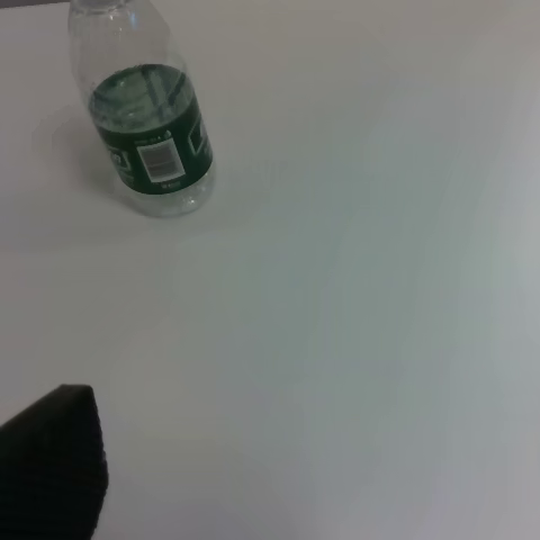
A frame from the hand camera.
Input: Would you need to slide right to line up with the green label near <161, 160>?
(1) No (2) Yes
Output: 1
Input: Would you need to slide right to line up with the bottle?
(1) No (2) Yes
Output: 1
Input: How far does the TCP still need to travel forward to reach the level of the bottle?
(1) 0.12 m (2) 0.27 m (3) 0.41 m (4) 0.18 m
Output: 2
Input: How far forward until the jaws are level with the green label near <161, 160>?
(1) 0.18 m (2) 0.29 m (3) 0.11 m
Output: 2
